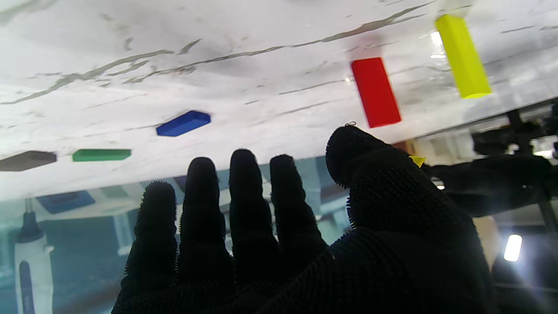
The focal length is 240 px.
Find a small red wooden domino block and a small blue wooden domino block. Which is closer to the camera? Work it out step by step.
Small red wooden domino block: pixel (369, 70), depth ≈ 15.0 cm
Small blue wooden domino block: pixel (194, 119), depth ≈ 17.3 cm
Depths: 15.0 < 17.3
Answer: small red wooden domino block
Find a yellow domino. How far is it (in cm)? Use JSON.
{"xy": [471, 81], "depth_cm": 11.8}
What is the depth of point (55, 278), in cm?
46.9
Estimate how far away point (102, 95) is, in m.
0.126
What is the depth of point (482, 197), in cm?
24.5
